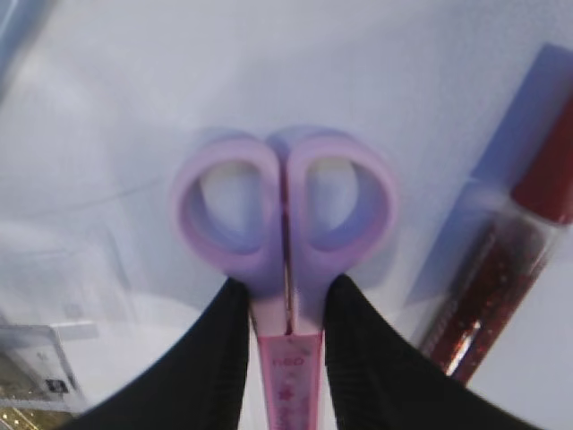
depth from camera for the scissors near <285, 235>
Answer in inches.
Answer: 4.2 in.
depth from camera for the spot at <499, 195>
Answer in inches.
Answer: 4.2 in.
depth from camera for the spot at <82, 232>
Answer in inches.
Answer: 4.3 in.
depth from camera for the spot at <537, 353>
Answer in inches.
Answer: 5.2 in.
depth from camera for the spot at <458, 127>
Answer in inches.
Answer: 3.9 in.
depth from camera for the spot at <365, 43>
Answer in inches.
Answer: 3.5 in.
